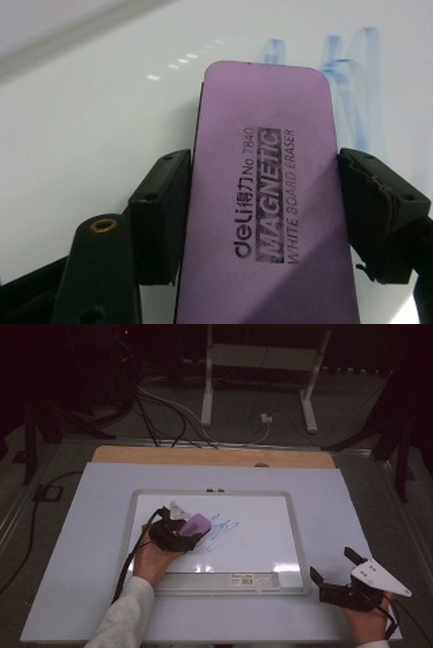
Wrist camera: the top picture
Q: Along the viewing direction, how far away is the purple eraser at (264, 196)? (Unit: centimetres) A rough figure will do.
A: That's 8 cm.
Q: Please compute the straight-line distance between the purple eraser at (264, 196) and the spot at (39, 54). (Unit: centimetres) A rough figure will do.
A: Just about 15 cm.
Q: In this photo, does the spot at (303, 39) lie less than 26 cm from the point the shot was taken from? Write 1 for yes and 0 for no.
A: 1
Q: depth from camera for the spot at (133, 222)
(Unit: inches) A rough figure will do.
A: Its depth is about 3 in.
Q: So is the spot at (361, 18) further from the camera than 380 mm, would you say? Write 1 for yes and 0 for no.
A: 0
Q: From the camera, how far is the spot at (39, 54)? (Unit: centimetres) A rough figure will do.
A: Looks like 16 cm.
